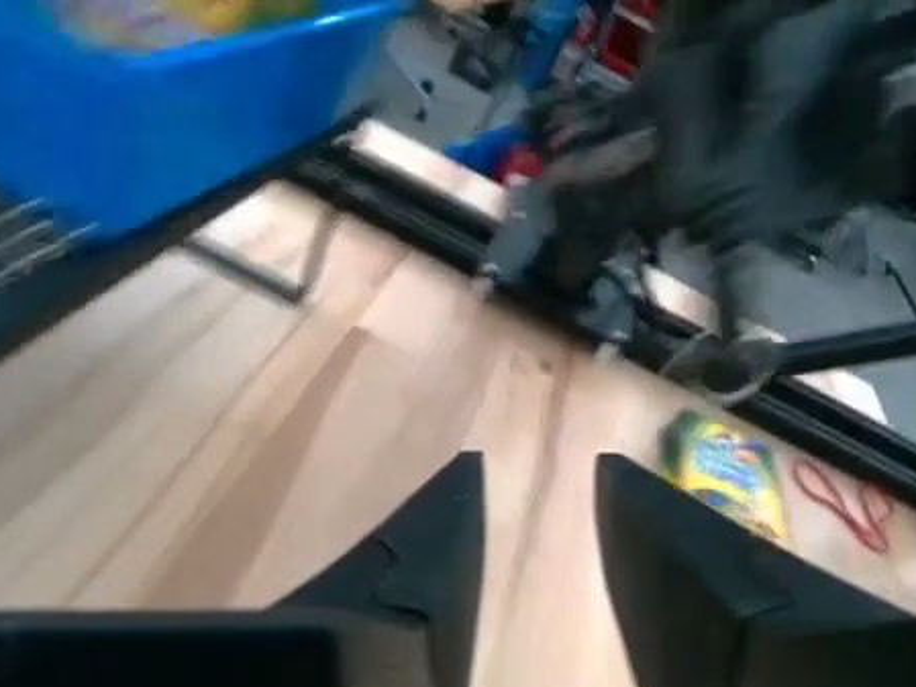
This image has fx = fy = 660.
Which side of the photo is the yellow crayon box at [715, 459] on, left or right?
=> Right
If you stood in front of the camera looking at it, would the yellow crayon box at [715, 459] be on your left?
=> Yes
